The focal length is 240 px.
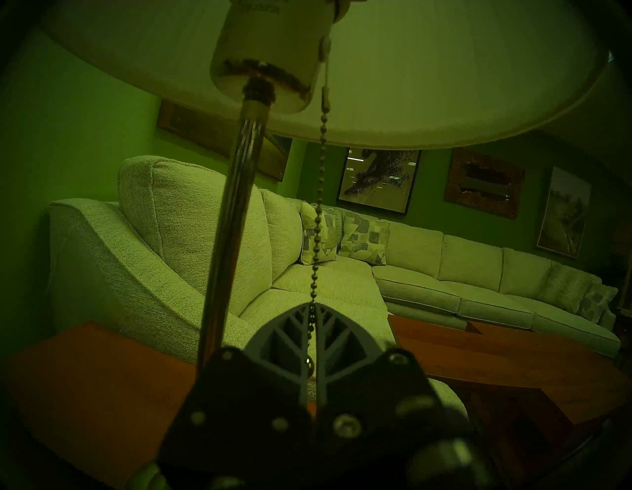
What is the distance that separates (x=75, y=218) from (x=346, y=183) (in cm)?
245.1

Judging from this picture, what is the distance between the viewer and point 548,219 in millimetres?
2332

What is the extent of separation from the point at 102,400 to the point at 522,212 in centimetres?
344.9

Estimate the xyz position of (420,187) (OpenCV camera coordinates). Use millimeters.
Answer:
(1175, -601, 2531)

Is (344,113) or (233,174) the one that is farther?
(344,113)

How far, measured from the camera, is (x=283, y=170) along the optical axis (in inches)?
75.77

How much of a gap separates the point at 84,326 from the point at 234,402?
49.0 centimetres

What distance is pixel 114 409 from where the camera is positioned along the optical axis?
22.9 cm

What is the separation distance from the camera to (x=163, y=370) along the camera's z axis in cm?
32.3

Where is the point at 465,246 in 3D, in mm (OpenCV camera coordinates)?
(1556, 35, 2302)

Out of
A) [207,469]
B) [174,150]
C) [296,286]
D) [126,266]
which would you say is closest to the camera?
[207,469]

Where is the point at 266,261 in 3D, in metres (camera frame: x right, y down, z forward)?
(-0.195, 0.080, 1.017)

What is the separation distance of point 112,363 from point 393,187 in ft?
8.75

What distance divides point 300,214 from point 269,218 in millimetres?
547

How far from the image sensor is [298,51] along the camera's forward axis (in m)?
0.08

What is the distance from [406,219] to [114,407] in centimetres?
270.4

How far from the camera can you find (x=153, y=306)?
0.40 m

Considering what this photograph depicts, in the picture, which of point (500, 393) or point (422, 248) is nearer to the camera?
point (500, 393)

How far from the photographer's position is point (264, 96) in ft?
0.31

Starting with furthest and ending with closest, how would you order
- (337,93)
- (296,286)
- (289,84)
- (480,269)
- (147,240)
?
(480,269)
(296,286)
(147,240)
(337,93)
(289,84)

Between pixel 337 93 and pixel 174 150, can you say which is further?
pixel 174 150

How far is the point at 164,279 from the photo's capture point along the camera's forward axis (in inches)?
17.59

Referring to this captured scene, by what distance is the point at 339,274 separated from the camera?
1.57 m
